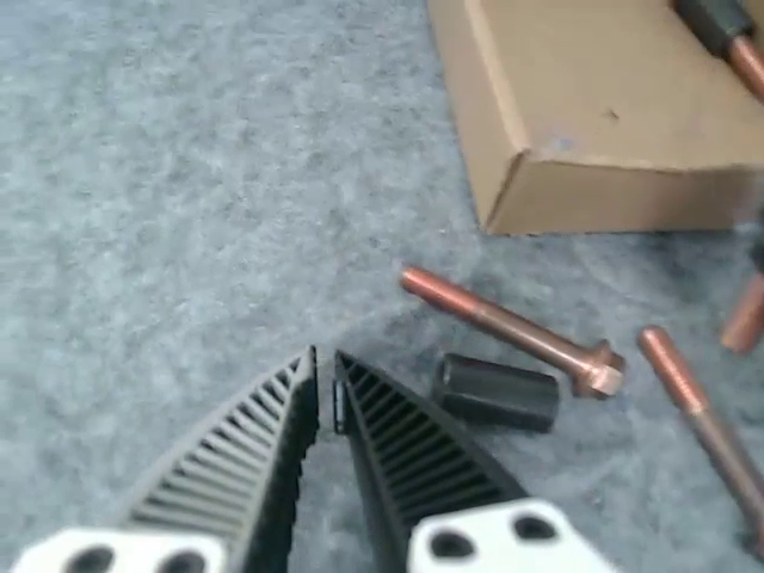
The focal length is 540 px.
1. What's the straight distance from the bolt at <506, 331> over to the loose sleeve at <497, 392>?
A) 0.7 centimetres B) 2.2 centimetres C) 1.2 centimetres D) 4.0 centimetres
B)
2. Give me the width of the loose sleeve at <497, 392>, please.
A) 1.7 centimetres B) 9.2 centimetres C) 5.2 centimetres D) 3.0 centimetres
A)
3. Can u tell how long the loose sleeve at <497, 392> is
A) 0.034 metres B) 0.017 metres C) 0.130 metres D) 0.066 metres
A)
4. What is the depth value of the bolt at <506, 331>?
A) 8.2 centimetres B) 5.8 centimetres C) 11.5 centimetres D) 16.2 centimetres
D)
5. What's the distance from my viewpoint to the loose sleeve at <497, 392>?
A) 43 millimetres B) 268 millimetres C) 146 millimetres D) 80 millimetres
C)
